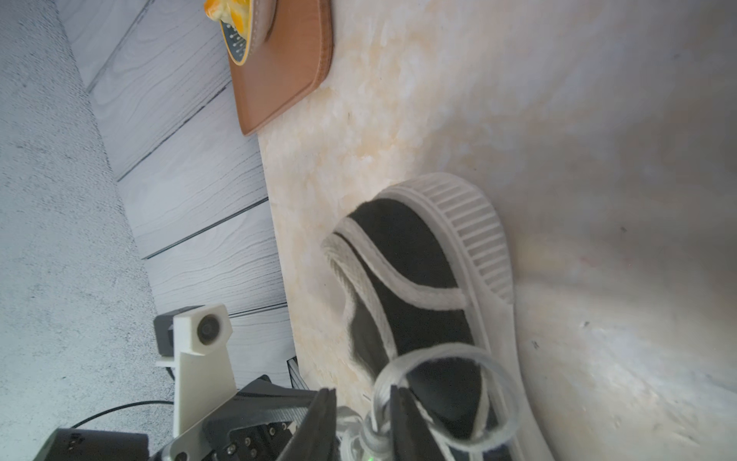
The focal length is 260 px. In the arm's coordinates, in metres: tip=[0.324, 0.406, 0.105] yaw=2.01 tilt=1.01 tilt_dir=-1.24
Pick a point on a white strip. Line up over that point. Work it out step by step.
White strip: at (431, 298)
Going straight down, the gripper lands at: (371, 388)
Error right in the picture ≈ -0.001 m
Error up in the picture ≈ 0.027 m
Picture right, in the arm's axes = (cos(yaw), sin(yaw)) = (cos(2.01), sin(2.01)) = (-0.425, 0.905)
Picture up, in the arm's axes = (-sin(yaw), cos(yaw)) = (-0.905, -0.425)
Move = error right · picture right + error up · picture up = -0.001 · (-0.425, 0.905) + 0.027 · (-0.905, -0.425) = (-0.024, -0.012) m
Target = tip + move = (0.324, 0.406) + (-0.024, -0.012) = (0.300, 0.394) m
Distance to move = √((-0.024)² + (-0.012)²) = 0.027 m
Lined up already (within 0.02 m)? 0.027 ≥ 0.02, so no
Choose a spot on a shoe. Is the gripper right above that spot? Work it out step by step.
Shoe: at (426, 224)
Going straight down, the gripper lands at: (371, 388)
Error right in the picture ≈ -0.015 m (measured in the arm's xy plane; from this camera angle, the point appears right of the landing spot)
Error up in the picture ≈ 0.050 m
Picture right, in the arm's axes = (cos(yaw), sin(yaw)) = (cos(2.01), sin(2.01)) = (-0.425, 0.905)
Picture up, in the arm's axes = (-sin(yaw), cos(yaw)) = (-0.905, -0.425)
Move = error right · picture right + error up · picture up = -0.015 · (-0.425, 0.905) + 0.050 · (-0.905, -0.425) = (-0.039, -0.035) m
Target = tip + move = (0.324, 0.406) + (-0.039, -0.035) = (0.285, 0.371) m
Distance to move = √((-0.039)² + (-0.035)²) = 0.052 m
Lined up (within 0.02 m)? 0.052 ≥ 0.02, so no
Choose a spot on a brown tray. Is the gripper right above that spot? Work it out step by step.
Brown tray: at (280, 74)
Going straight down, the gripper lands at: (371, 388)
Error right in the picture ≈ -0.298 m
Error up in the picture ≈ 0.146 m
Picture right, in the arm's axes = (cos(yaw), sin(yaw)) = (cos(2.01), sin(2.01)) = (-0.425, 0.905)
Picture up, in the arm's axes = (-sin(yaw), cos(yaw)) = (-0.905, -0.425)
Move = error right · picture right + error up · picture up = -0.298 · (-0.425, 0.905) + 0.146 · (-0.905, -0.425) = (-0.005, -0.332) m
Target = tip + move = (0.324, 0.406) + (-0.005, -0.332) = (0.319, 0.074) m
Distance to move = √((-0.005)² + (-0.332)²) = 0.332 m
Lined up (within 0.02 m)? 0.332 ≥ 0.02, so no
